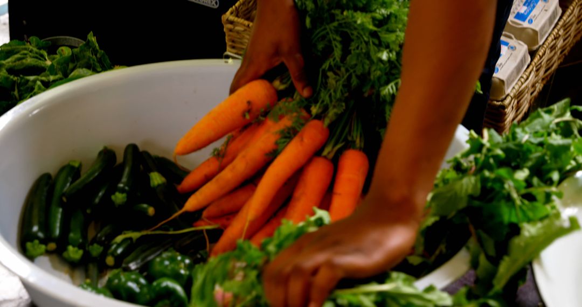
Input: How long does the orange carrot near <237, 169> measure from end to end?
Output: 0.26 m
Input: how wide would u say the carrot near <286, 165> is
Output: 0.03 m
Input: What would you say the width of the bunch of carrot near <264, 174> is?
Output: 0.27 m
